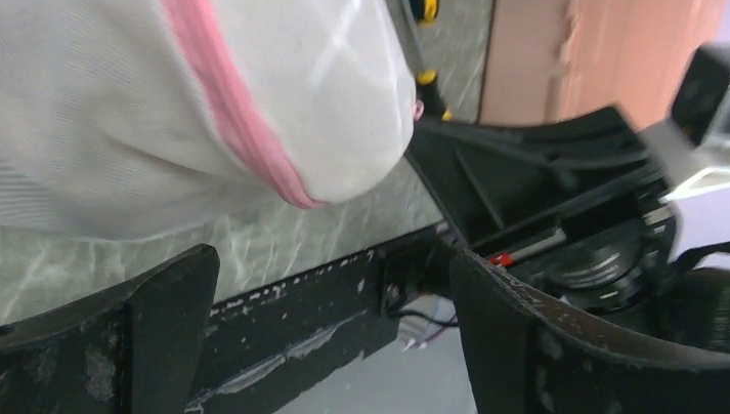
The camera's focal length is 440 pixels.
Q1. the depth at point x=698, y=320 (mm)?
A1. Roughly 226 mm from the viewpoint.

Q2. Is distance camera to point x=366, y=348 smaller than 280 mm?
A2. No.

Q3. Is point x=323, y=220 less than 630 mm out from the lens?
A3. Yes.

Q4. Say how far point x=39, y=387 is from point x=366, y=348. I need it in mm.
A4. It's about 425 mm.

